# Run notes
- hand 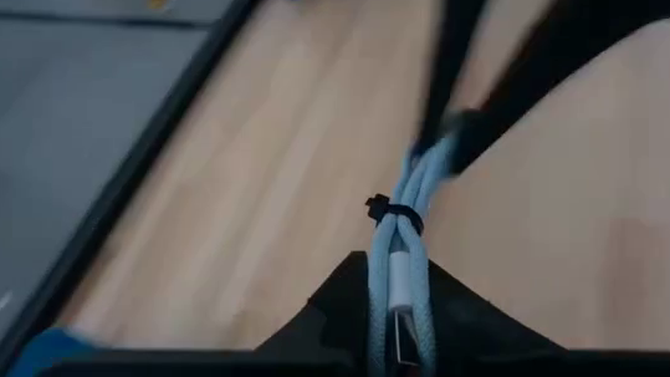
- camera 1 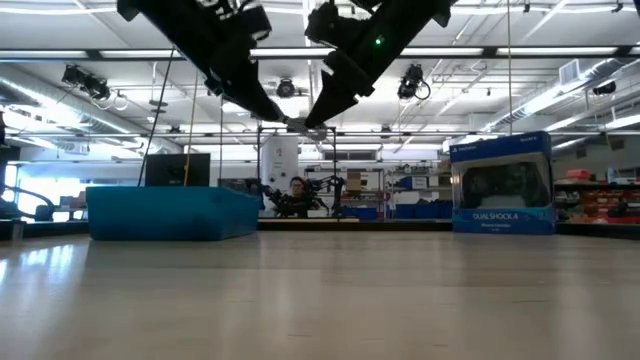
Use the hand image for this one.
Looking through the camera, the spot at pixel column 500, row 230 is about 0.268 metres away.
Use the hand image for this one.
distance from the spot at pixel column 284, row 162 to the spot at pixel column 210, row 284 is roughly 0.116 metres
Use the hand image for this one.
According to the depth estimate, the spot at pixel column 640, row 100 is 0.291 metres from the camera.
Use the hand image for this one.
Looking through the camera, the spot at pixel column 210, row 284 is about 0.305 metres away.
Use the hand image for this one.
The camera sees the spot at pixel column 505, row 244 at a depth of 0.263 metres.
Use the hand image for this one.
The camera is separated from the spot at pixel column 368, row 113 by 0.354 metres.
